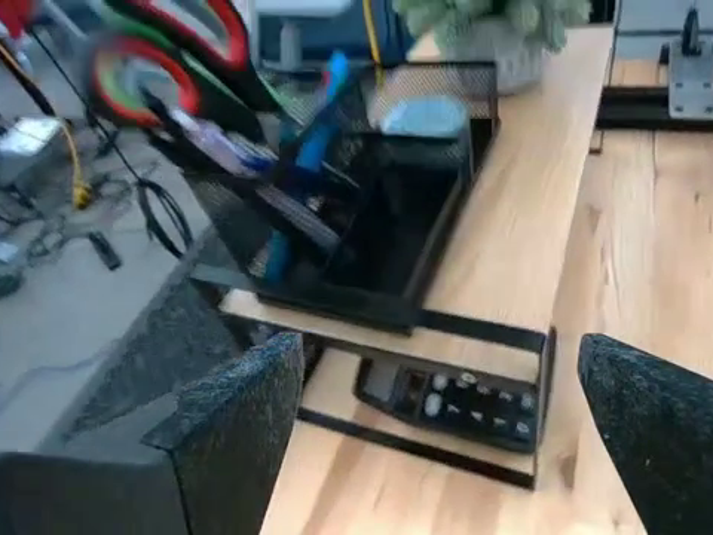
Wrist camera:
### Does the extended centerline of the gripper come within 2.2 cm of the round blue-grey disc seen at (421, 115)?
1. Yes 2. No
2

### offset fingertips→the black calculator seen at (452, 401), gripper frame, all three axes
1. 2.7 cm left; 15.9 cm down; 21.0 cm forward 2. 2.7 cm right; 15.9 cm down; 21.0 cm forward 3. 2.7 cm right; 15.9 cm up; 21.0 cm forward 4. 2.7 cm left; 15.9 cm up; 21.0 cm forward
2

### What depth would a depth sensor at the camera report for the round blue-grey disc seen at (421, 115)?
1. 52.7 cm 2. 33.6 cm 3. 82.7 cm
2

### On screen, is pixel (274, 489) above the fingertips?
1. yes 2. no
2

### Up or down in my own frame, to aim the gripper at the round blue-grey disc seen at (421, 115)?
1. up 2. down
1

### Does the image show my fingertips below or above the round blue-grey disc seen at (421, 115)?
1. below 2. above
1

